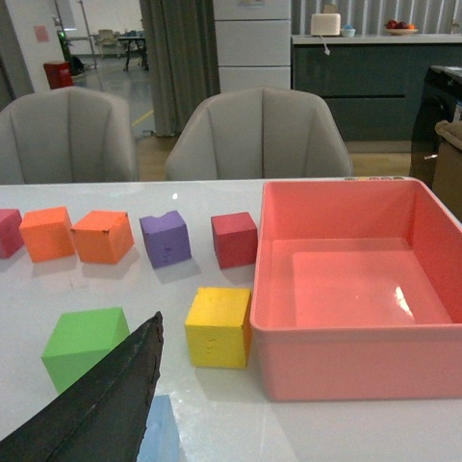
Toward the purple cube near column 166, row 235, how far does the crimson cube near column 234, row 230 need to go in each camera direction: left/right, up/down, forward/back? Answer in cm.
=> Left 10.0 cm; down 0.7 cm; forward 0.7 cm
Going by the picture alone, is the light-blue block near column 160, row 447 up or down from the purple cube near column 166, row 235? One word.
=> Down
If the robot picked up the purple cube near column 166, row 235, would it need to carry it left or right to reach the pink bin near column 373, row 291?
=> Right
